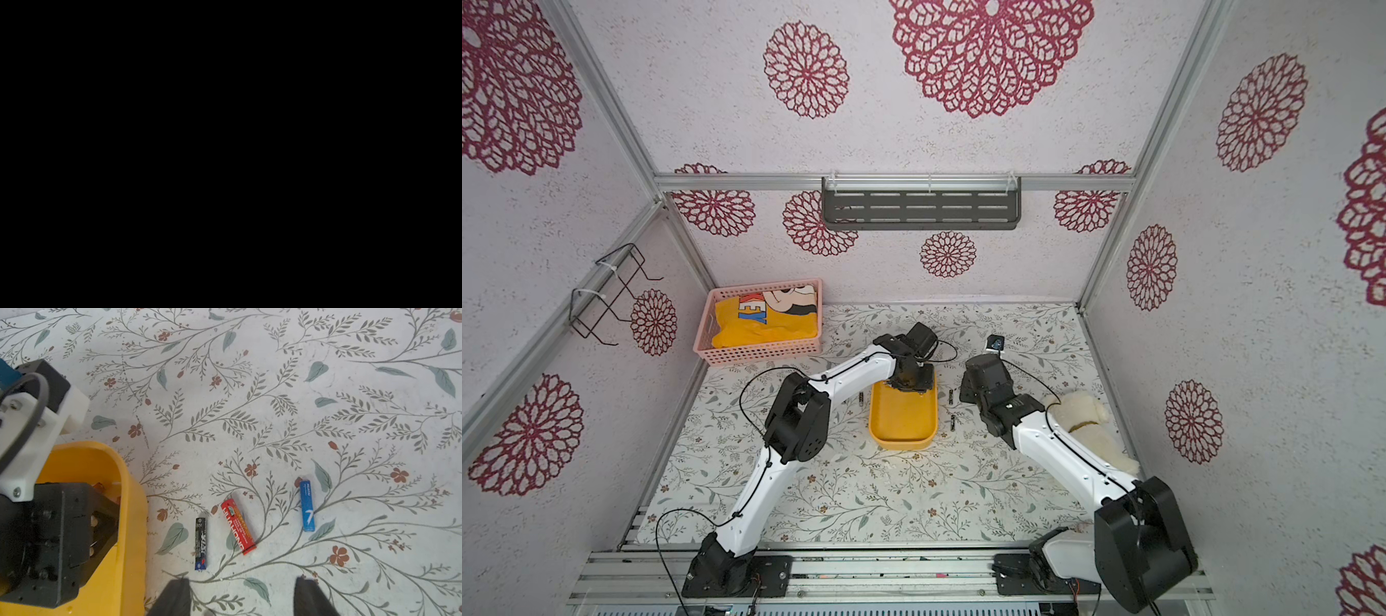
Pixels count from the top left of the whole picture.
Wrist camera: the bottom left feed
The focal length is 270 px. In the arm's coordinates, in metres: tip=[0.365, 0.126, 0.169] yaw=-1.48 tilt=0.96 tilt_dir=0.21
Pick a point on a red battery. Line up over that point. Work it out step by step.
Red battery: pixel (239, 525)
Spot straight below the gripper: (272, 596)
Gap right in the image ≈ -0.026 m
Gap up in the image ≈ 0.052 m
Image right, in the arm's axes = (cos(yaw), sin(yaw)) = (cos(-1.48), sin(-1.48)) = (0.091, -0.996)
Image up, in the arm's axes = (-sin(yaw), cos(yaw)) = (0.996, 0.091)
Move = gap right × image right + gap up × image up = -0.026 × (0.091, -0.996) + 0.052 × (0.996, 0.091) = (0.049, 0.031) m
New position = tip + move = (0.365, 0.126) + (0.049, 0.031) = (0.414, 0.157) m
Length of the move = √(0.049² + 0.031²) = 0.058 m
Lined up before the move (within 0.02 m)? 0.058 ≥ 0.02, so no
